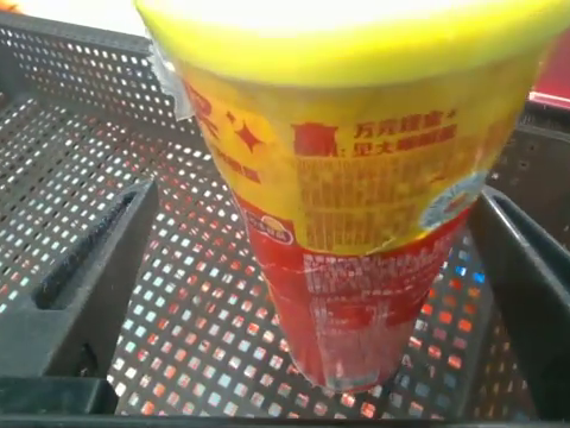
Which one is deeper in the image, point (23, 69) or point (557, 346)? Tell me briefly.
Answer:
Comparing how far point (557, 346) and point (23, 69) are from the camera, the farther is point (23, 69).
Distance from camera to point (52, 124): does it exceed 10 centimeters? Write 1 for yes and 0 for no.
Answer:
1
Compared with point (565, 335), is point (463, 255) farther from the camera? Write 1 for yes and 0 for no.
Answer:
1
Assess if point (202, 358) is at a larger distance from the camera than point (128, 139). Write 1 for yes and 0 for no.
Answer:
0
How long would a straight line from point (557, 346) to point (565, 335) be (cm)? Tell me briefly.
Answer:
A string stretched from point (557, 346) to point (565, 335) would measure 0.4 centimeters.
how far away is point (202, 358) from point (23, 69)
(in cm) Tell me briefly.
Answer:
The straight-line distance between point (23, 69) and point (202, 358) is 33.2 centimeters.
In the actual world, point (463, 255) is how far from point (52, 124) (cm)? Tell me briefly.
Answer:
The direct distance between point (463, 255) and point (52, 124) works out to 36.5 centimeters.
